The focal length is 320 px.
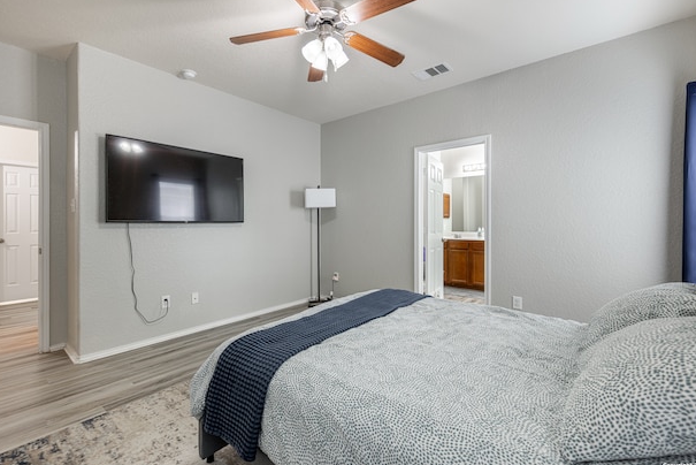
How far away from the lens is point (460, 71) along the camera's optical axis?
10.5 feet

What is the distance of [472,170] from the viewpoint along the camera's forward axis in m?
5.95

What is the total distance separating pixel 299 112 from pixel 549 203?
10.4 ft

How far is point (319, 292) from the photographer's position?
4.76 metres

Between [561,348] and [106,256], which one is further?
[106,256]

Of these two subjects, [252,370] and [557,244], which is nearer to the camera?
[252,370]

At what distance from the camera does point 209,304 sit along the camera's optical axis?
11.7ft

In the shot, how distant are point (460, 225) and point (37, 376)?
6144mm

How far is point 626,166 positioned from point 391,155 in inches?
90.9

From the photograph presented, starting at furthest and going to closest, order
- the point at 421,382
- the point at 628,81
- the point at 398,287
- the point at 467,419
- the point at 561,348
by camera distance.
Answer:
the point at 398,287
the point at 628,81
the point at 561,348
the point at 421,382
the point at 467,419

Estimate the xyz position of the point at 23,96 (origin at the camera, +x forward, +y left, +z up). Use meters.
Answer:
(2.71, 2.84, 1.19)

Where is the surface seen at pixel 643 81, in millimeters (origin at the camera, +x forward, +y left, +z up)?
(2574, -2372, 1215)

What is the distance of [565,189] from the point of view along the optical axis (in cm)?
294

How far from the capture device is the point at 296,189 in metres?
4.51

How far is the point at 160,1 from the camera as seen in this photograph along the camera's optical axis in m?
2.14

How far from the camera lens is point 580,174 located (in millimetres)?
2858

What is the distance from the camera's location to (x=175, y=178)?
10.3 ft

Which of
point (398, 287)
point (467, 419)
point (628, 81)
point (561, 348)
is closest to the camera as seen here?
point (467, 419)

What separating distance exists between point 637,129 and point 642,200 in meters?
0.58

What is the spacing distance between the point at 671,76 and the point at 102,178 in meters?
4.76

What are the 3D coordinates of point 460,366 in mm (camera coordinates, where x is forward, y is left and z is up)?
(1280, -451, -538)

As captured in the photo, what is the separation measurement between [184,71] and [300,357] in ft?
10.2

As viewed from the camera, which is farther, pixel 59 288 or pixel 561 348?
pixel 59 288
